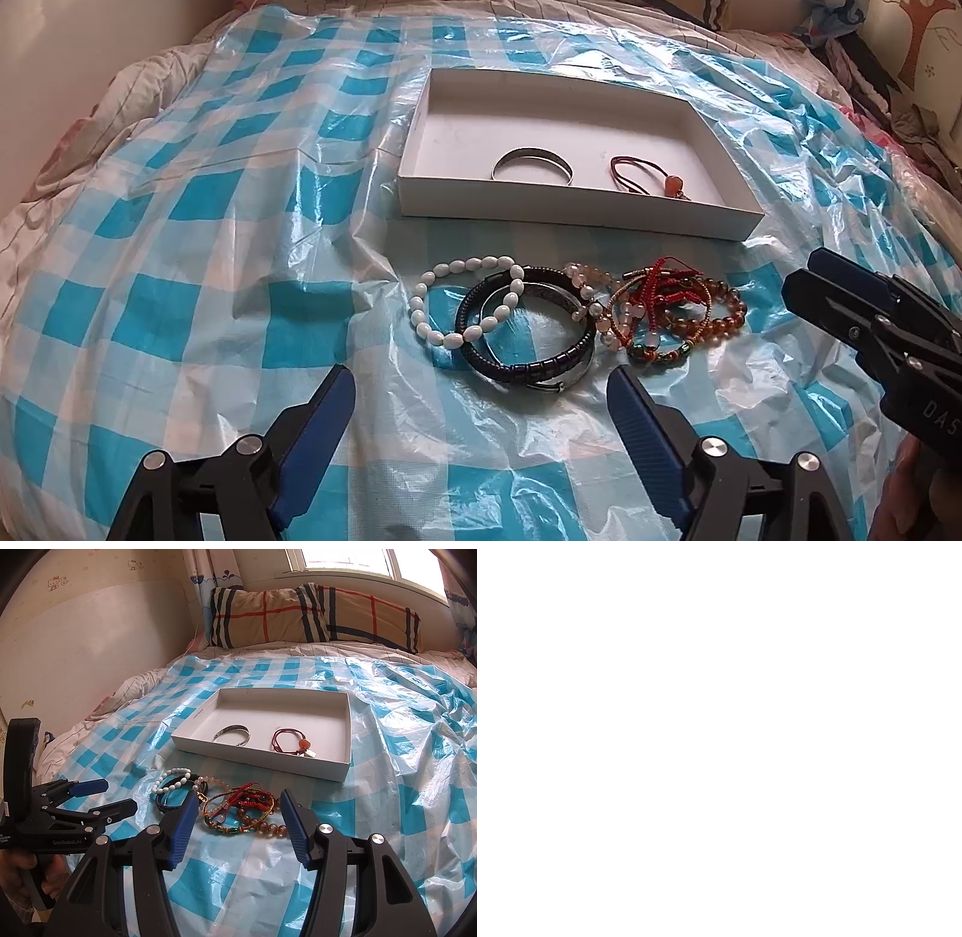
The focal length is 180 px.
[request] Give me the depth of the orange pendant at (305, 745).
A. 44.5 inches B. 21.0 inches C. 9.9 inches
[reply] C
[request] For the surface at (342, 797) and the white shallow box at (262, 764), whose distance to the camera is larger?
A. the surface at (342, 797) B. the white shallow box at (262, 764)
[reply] B
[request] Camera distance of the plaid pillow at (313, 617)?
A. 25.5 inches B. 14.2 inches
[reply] A
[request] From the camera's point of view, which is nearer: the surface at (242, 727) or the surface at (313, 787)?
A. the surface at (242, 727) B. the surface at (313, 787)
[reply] B
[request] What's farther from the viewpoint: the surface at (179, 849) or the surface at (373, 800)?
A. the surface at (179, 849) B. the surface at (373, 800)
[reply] B
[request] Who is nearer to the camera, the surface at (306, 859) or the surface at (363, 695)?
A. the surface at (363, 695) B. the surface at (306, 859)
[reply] B
